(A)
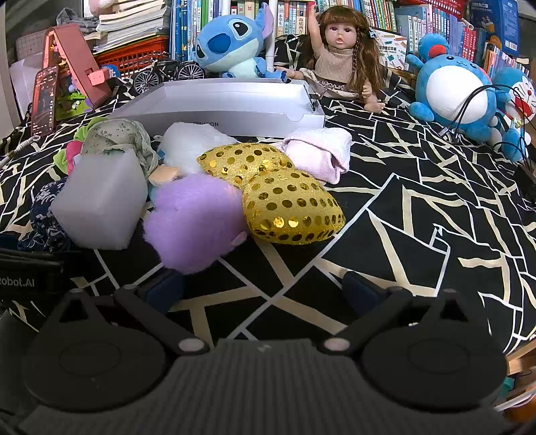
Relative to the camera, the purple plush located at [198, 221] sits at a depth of 5.8 inches.
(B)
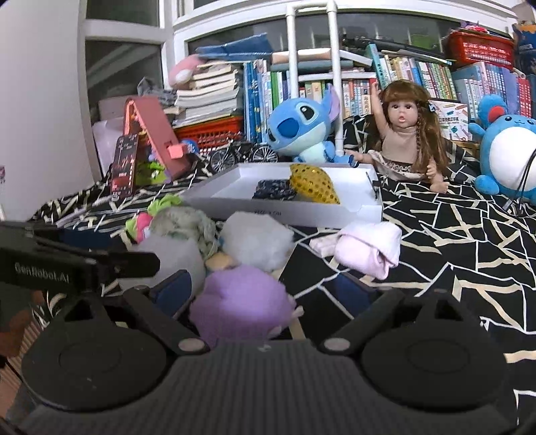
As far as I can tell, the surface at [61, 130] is 18.6 inches from the camera.
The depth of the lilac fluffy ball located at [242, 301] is 6.5 inches.
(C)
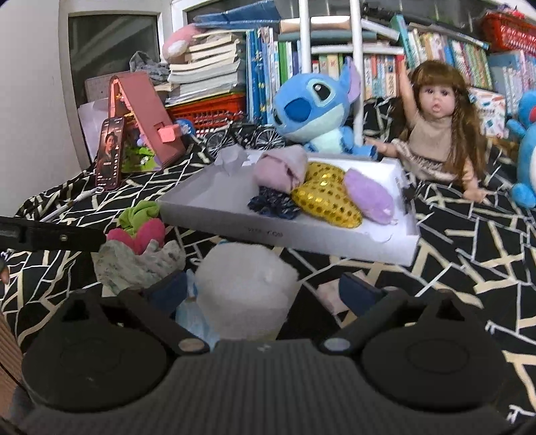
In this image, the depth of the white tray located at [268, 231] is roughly 9.8 inches.
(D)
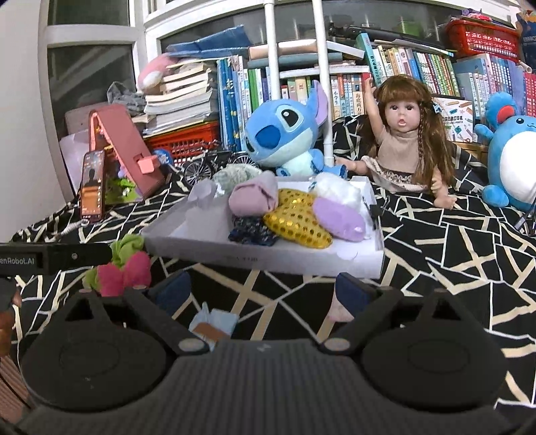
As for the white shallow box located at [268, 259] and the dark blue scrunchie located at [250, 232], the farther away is the dark blue scrunchie.
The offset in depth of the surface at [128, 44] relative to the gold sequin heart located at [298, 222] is 15.5 inches.
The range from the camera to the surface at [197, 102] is 20.5 inches.
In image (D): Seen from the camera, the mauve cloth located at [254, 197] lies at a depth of 11.4 inches.
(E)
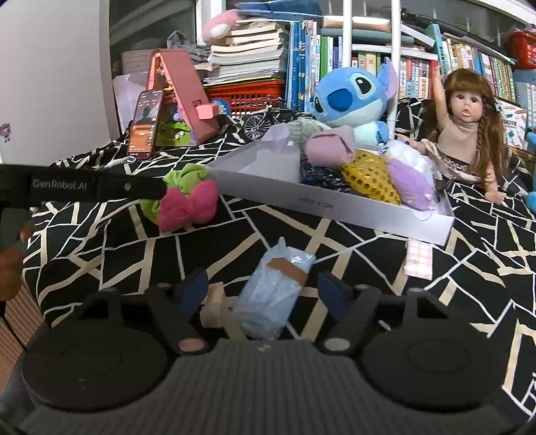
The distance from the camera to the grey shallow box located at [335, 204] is 9.9 inches.
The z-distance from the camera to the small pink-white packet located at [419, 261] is 7.2 inches.
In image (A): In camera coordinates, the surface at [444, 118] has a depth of 16.0 inches.
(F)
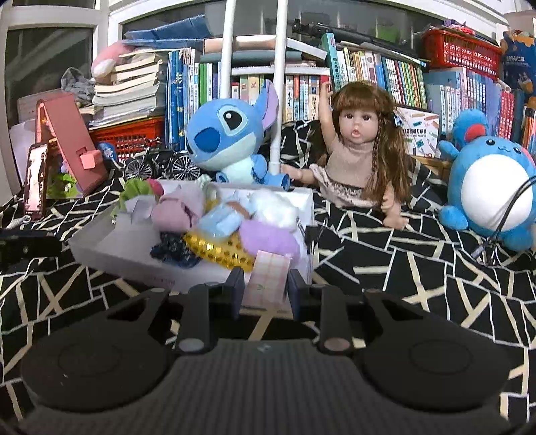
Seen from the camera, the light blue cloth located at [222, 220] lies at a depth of 10.0 inches.
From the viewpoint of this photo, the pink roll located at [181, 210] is 9.9 inches away.
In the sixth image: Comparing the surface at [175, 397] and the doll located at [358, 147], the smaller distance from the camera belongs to the surface at [175, 397].
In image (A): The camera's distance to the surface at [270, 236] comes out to 5.6 inches.
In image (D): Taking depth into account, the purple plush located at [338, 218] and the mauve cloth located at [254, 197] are 3.9 inches apart.
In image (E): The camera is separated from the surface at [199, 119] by 21.4 inches.
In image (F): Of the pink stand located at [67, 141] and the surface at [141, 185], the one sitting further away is the pink stand located at [67, 141].
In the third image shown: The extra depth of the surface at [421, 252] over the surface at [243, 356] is 6.6 inches.
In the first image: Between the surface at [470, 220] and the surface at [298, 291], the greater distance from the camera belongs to the surface at [470, 220].
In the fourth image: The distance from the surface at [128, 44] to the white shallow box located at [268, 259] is 37.1 inches.
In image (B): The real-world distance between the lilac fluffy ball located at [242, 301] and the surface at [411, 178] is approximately 17.5 inches.
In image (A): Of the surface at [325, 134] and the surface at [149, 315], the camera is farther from the surface at [325, 134].
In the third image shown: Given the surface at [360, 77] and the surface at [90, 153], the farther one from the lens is the surface at [90, 153].
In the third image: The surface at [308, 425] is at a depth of 1.3 inches.
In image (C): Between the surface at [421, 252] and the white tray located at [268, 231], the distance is 6.4 inches.
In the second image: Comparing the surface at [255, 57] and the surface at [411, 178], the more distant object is the surface at [255, 57].
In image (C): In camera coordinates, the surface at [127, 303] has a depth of 2.9 inches.
